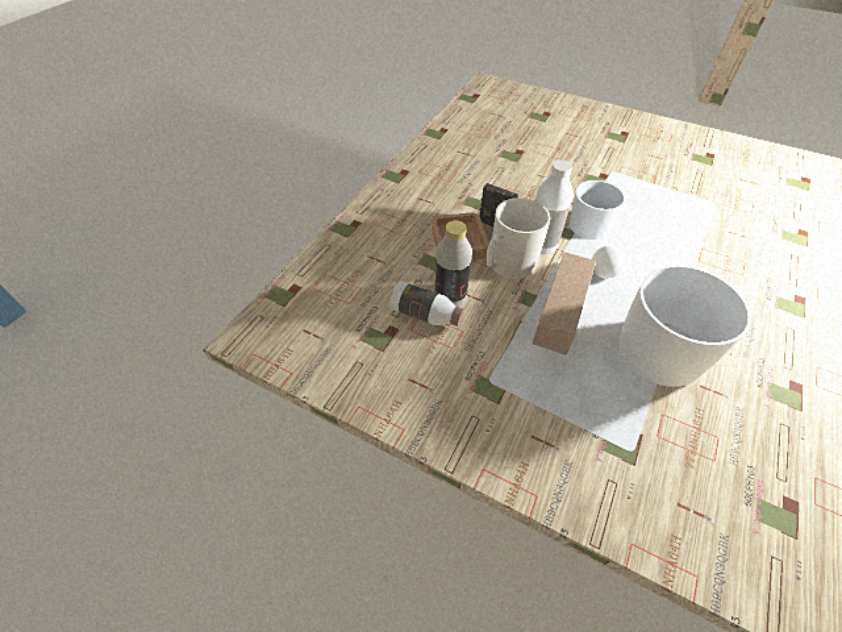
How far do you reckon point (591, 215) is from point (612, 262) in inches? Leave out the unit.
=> 4.4
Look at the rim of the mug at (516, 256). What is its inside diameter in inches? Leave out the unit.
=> 3.2
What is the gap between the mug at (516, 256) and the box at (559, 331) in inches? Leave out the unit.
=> 1.4
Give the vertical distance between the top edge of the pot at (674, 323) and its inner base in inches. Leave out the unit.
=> 4.5
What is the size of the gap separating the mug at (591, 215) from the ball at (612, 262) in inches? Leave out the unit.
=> 2.3
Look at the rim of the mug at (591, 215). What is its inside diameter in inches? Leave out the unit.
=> 3.2
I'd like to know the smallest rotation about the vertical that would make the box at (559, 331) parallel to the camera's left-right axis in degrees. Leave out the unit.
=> 67
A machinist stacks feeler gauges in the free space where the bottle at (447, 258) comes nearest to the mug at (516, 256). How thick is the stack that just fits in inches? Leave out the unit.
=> 1.6
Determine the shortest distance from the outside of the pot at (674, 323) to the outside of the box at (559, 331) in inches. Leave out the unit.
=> 2.5
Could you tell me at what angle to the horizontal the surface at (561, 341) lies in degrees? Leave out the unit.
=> 90
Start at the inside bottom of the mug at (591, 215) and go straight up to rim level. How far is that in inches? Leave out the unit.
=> 2.8
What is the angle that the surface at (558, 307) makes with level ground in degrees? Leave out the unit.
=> 0
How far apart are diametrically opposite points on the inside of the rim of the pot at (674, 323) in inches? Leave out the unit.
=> 5.3
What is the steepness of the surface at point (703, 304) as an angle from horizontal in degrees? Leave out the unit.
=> 87
